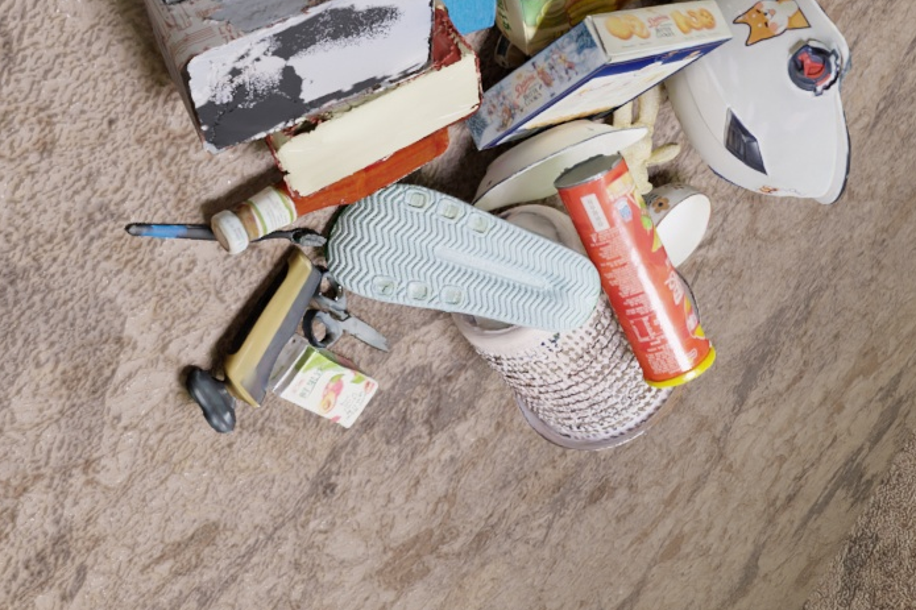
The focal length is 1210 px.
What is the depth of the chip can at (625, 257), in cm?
110.6
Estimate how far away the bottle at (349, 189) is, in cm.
97.7
